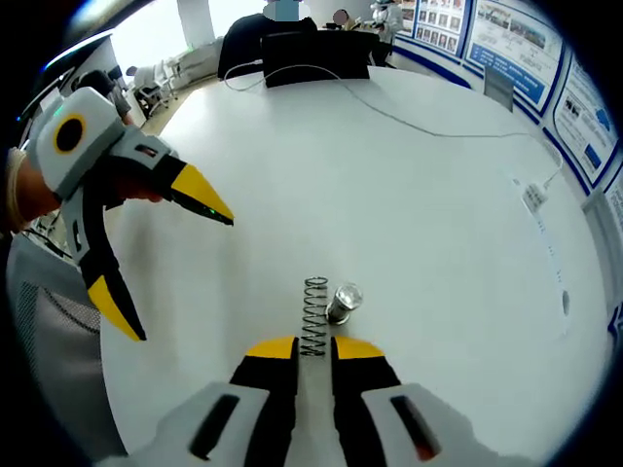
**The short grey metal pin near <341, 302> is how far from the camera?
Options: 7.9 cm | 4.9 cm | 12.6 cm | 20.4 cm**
7.9 cm

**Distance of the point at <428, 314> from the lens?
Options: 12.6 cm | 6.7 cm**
12.6 cm

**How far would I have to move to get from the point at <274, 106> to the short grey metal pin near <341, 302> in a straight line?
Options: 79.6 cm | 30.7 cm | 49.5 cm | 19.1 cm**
30.7 cm

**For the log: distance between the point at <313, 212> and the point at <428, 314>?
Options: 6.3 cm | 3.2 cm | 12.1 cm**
12.1 cm

